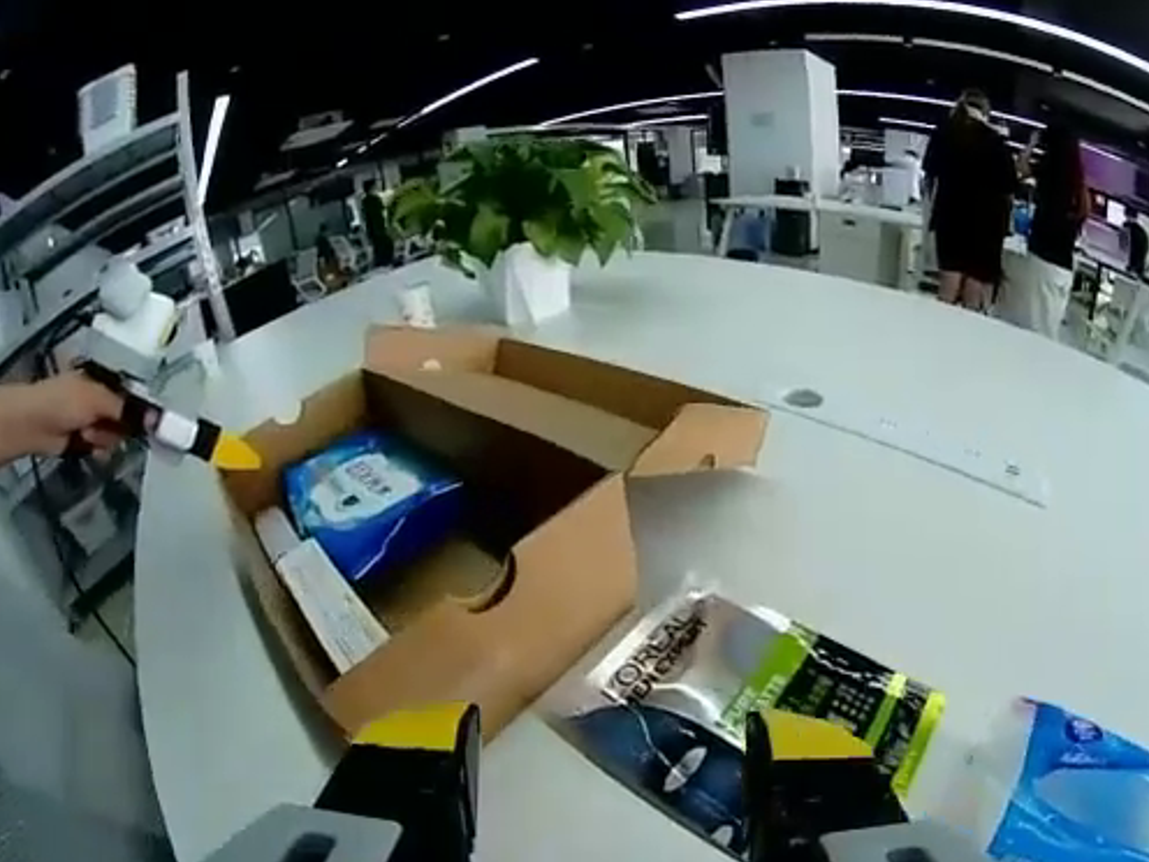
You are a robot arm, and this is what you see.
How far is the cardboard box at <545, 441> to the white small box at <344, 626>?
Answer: I get 13.2 cm.
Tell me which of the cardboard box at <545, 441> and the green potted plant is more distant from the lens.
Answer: The green potted plant, by depth.
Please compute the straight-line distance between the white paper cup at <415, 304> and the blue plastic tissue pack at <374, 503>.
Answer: I get 54.3 cm.
